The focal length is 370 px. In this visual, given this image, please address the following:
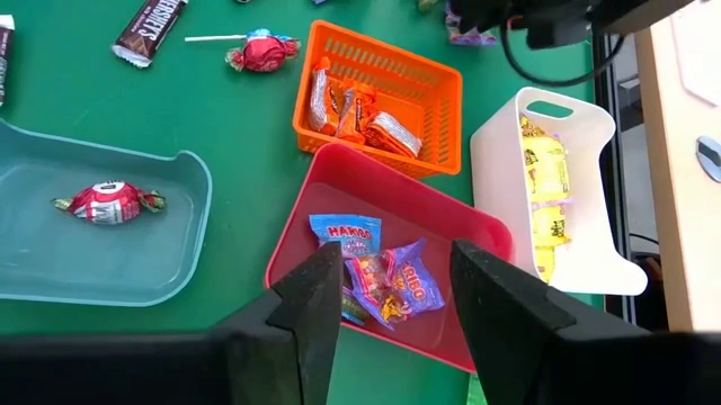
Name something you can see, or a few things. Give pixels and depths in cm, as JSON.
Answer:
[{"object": "red bin", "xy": [339, 181], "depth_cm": 32.7}]

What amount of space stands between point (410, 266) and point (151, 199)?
0.22 m

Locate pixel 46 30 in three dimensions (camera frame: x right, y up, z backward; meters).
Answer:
(-0.250, 0.137, -0.291)

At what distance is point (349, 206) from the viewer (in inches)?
13.39

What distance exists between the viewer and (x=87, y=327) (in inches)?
9.80

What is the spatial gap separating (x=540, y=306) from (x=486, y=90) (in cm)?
43.0

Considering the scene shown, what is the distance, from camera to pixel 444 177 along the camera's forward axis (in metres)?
0.39

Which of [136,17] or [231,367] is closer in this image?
[231,367]

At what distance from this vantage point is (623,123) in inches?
22.72

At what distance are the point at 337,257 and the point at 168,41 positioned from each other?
0.32 metres

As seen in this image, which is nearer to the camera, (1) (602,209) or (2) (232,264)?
(2) (232,264)

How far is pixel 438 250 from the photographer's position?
14.21 inches

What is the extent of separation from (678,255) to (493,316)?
21.49 inches

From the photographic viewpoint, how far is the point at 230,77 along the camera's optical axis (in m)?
0.34

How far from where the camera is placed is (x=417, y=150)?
36.1 cm

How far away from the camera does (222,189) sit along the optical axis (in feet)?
1.00

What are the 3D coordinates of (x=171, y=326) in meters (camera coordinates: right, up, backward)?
(-0.137, -0.092, -0.267)

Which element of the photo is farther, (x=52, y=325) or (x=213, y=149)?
(x=213, y=149)
